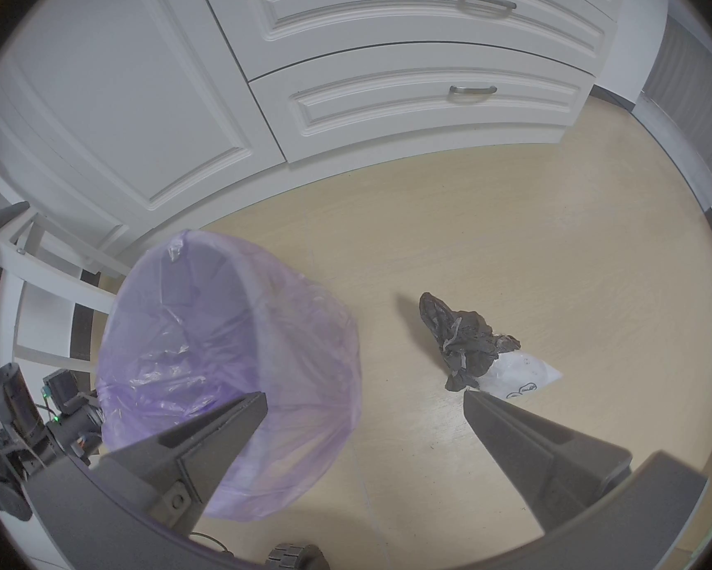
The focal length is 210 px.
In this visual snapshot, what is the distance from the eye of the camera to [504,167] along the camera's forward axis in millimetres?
421

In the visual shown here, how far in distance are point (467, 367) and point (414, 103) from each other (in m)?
0.46

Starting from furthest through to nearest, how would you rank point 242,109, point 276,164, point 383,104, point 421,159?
point 421,159, point 276,164, point 383,104, point 242,109

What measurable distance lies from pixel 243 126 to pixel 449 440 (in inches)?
24.52

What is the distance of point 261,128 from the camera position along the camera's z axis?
0.32 m

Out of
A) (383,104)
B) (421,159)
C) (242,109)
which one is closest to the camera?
(242,109)

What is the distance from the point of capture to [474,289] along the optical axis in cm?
34.0

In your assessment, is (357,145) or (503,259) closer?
(503,259)

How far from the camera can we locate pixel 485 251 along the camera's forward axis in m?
0.36

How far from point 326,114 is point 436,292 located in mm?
373

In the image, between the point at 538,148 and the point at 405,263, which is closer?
the point at 405,263

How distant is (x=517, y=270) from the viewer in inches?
13.22

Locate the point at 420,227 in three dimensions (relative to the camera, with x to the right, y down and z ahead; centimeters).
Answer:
(12.5, -11.1, 39.6)

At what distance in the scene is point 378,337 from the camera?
34.1 centimetres

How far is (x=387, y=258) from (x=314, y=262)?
5.46 inches

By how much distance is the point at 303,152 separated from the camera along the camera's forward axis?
38.7 centimetres

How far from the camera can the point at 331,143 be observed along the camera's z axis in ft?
1.25

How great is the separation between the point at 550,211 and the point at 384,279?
1.372 feet

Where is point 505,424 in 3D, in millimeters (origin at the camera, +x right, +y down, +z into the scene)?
(51, 48, 56)

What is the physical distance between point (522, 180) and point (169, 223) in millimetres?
889

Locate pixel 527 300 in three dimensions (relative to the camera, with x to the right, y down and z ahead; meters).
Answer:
(0.304, 0.026, 0.315)

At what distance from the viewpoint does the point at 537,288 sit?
1.043ft

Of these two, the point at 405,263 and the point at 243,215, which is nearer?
the point at 405,263
